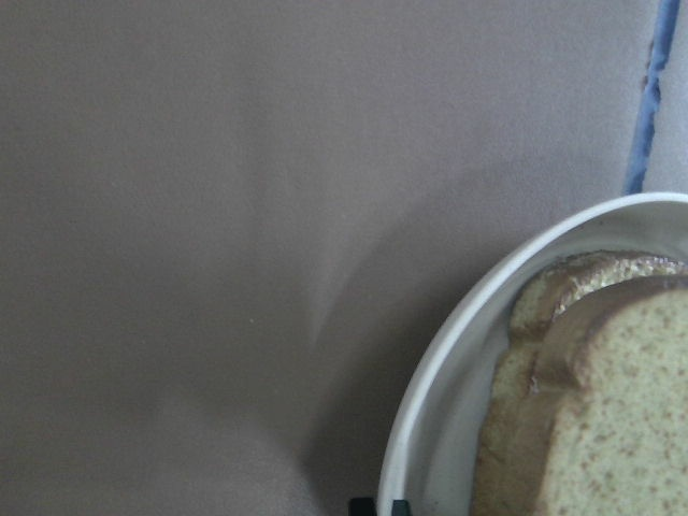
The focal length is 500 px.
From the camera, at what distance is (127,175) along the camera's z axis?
5.41 inches

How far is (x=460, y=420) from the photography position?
6.60 inches

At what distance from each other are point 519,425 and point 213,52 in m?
0.139

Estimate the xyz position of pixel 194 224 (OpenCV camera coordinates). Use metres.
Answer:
(-0.044, -0.011, 0.145)

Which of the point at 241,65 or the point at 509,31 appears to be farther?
the point at 509,31

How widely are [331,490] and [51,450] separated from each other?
89mm

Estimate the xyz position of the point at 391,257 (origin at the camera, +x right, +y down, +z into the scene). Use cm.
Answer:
(1.6, -0.1, 16.8)

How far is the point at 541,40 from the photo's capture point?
0.574 ft

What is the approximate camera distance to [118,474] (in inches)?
5.84

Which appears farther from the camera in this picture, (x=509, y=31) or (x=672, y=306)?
(x=509, y=31)

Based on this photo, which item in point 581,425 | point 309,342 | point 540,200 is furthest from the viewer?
point 540,200

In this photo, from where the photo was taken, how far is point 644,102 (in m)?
0.195

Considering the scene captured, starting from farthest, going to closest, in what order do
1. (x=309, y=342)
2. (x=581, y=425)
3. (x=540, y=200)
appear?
(x=540, y=200) → (x=309, y=342) → (x=581, y=425)

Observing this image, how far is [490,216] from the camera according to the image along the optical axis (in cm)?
17.8

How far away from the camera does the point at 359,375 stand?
6.70 inches

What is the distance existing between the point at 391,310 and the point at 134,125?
97 millimetres

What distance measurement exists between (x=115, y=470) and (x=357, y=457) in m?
0.077

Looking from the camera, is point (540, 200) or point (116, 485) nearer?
point (116, 485)

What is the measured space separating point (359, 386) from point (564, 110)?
0.124 meters

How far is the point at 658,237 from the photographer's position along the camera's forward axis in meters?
0.185

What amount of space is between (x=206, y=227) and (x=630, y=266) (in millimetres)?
130

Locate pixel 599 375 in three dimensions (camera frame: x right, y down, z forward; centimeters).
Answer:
(7.1, 3.2, 13.9)

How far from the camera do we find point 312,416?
167 millimetres
